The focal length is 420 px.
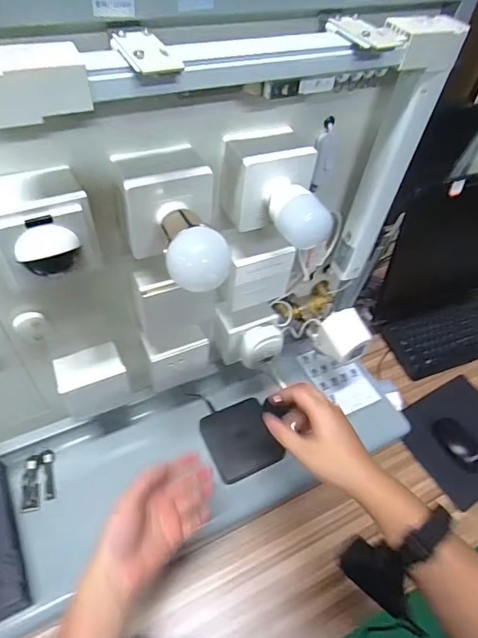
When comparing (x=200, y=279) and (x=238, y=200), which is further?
(x=238, y=200)

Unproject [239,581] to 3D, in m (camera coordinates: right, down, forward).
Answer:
(0.001, 0.403, 0.641)

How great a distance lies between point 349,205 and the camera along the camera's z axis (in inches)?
23.88

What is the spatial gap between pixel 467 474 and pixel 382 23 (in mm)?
741

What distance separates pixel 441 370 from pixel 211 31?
84.8cm

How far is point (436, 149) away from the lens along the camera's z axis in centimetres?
114.4

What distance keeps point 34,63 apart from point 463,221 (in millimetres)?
1687

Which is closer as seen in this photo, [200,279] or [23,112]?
[23,112]

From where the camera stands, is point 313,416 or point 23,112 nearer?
point 23,112

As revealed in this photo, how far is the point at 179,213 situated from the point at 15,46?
0.550 ft

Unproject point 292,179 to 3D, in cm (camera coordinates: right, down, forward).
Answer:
(5.9, -15.4, 45.8)

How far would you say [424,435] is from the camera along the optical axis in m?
0.815

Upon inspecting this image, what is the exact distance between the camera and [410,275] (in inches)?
45.63

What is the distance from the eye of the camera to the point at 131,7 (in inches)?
12.05

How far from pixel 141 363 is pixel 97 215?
0.829ft

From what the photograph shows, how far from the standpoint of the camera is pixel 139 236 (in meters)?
0.417

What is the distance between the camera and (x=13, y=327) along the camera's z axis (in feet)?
1.599

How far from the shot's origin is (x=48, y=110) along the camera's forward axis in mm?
289

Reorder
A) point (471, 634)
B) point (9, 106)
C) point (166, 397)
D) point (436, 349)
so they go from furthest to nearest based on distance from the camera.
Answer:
point (436, 349)
point (166, 397)
point (471, 634)
point (9, 106)

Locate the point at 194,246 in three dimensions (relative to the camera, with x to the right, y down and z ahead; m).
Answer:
(-0.038, -0.063, 0.360)

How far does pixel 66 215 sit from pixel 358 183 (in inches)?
15.43

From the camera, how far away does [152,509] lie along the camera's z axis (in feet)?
1.484

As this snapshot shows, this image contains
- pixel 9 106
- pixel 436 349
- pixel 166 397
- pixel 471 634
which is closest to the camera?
pixel 9 106
